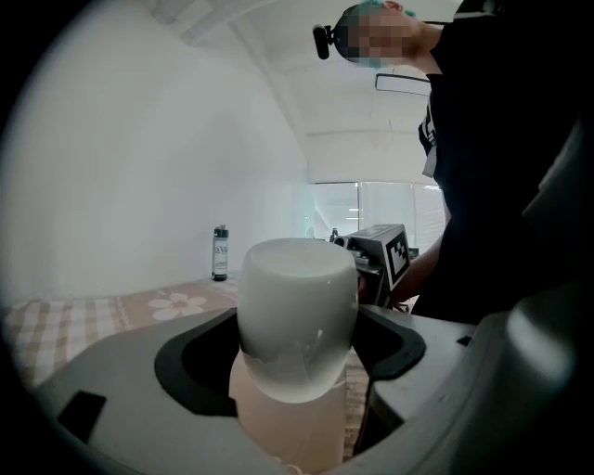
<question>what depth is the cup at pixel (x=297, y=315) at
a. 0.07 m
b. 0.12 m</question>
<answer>a</answer>
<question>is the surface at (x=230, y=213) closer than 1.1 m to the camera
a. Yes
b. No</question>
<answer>a</answer>
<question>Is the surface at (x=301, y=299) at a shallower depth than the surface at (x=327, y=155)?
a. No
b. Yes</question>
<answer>b</answer>
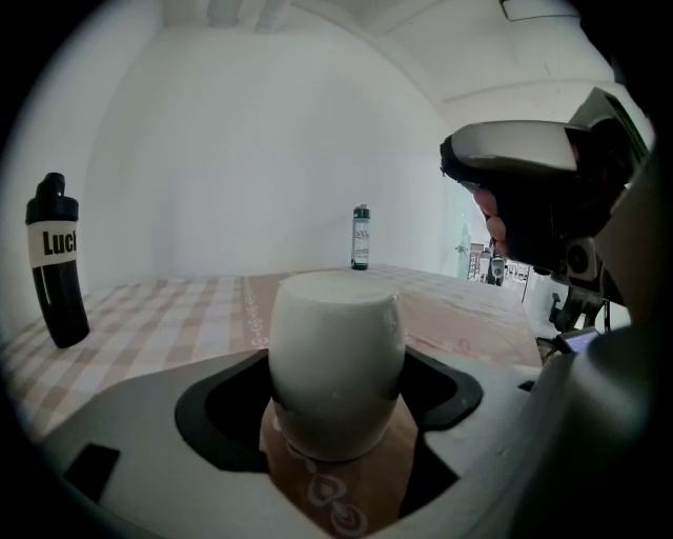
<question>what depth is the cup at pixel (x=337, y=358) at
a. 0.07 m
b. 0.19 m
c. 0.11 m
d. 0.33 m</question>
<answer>a</answer>
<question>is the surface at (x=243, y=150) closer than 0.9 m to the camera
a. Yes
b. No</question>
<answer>a</answer>
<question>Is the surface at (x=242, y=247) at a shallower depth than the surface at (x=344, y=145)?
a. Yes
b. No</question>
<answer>a</answer>
